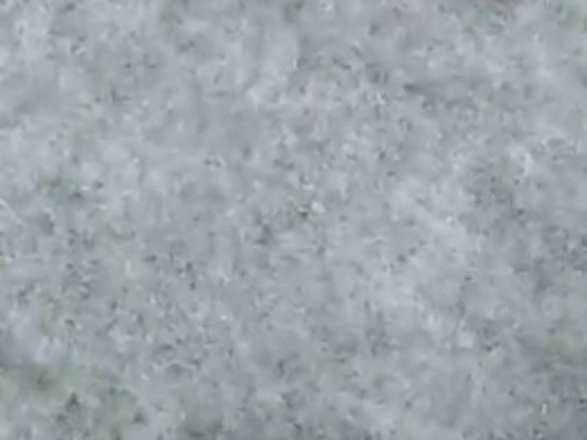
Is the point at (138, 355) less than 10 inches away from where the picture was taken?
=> yes
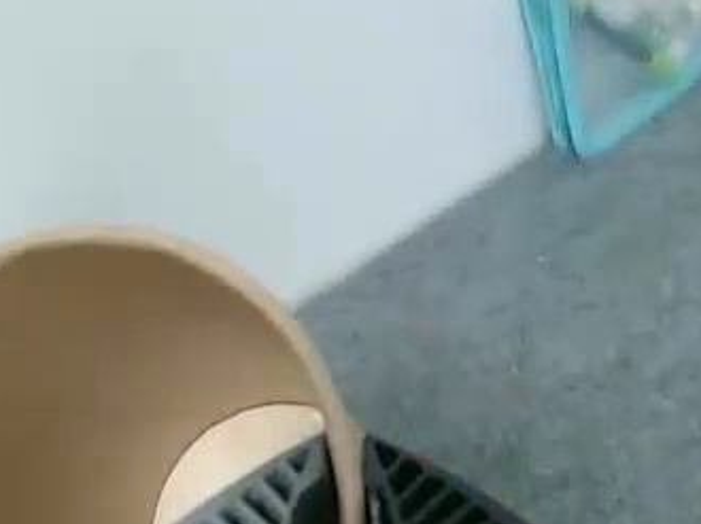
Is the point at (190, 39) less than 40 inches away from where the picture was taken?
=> yes
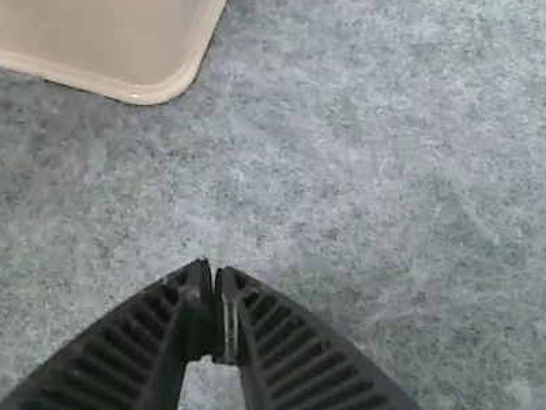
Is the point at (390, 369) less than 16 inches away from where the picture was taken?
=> yes
